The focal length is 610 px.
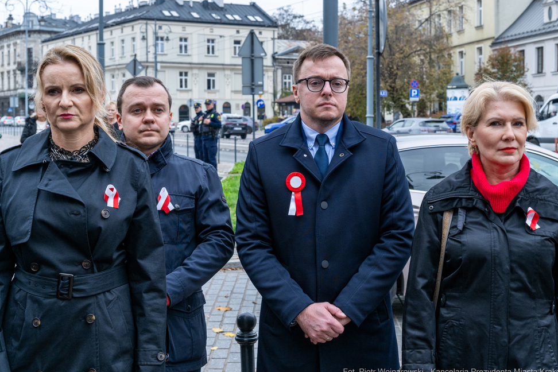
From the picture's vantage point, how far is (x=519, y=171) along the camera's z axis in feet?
8.77

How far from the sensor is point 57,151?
2.40 m

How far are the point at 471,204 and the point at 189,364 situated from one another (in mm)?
1486

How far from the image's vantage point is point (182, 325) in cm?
287

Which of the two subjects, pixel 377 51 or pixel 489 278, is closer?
pixel 489 278

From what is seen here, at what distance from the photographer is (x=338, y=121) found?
3048 millimetres

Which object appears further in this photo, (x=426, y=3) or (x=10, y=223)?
(x=426, y=3)

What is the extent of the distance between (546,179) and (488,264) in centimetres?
49

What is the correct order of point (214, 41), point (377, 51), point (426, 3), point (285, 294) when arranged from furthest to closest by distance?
point (214, 41) > point (426, 3) > point (377, 51) > point (285, 294)

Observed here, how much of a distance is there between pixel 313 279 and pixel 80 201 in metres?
1.17

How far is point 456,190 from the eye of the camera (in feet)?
8.61

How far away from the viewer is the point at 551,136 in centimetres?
2470

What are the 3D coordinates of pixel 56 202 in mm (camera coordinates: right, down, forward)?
(-830, 63, 2272)

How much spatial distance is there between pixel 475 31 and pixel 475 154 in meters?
54.8

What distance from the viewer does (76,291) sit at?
7.43 ft

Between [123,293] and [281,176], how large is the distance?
0.97 metres

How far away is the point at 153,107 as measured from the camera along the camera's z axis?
317 centimetres

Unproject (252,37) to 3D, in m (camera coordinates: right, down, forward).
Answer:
(-0.51, -2.84, 11.62)

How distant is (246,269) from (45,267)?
3.30 ft

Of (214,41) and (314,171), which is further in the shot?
(214,41)

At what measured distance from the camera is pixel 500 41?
162 ft

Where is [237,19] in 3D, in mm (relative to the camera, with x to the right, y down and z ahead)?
(-5002, -20260, 73884)

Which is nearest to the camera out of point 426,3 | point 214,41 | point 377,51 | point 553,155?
point 553,155
